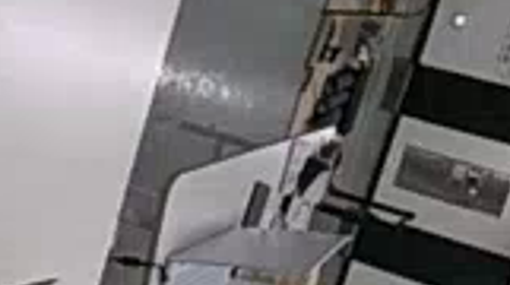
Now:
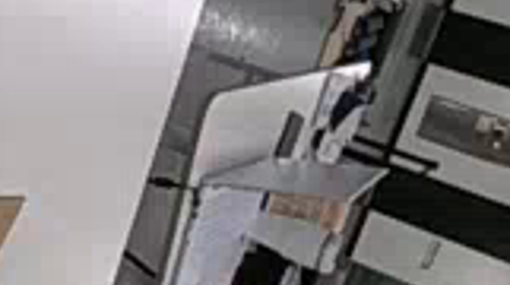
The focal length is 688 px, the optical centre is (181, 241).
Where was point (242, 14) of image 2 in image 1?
[213, 78]
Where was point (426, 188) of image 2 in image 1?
[406, 237]
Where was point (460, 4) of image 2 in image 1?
[428, 58]
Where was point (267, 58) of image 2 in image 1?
[239, 121]
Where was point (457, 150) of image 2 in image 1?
[435, 198]
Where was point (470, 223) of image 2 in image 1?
[451, 269]
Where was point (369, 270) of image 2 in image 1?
out of view
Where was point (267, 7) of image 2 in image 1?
[237, 73]
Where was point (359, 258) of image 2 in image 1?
out of view
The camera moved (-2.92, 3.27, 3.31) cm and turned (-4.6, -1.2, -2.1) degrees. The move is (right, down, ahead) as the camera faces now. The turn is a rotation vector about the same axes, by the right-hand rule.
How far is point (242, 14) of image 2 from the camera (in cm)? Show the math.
Same point in image 1: (213, 78)
Lens distortion: small
Without the rotation = (213, 78) rotated by (4.6, 1.2, 2.1) degrees = (235, 20)
Parallax in x = 235 − 242 = -7 px, too small to triangulate
Depth ≈ 307.5 cm
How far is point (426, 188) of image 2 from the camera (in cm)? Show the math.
Same point in image 1: (406, 237)
Lens distortion: small
Without the rotation = (406, 237) rotated by (4.6, 1.2, 2.1) degrees = (424, 190)
Parallax in x = 424 − 426 = -2 px, too small to triangulate
Depth ≈ 1033.8 cm
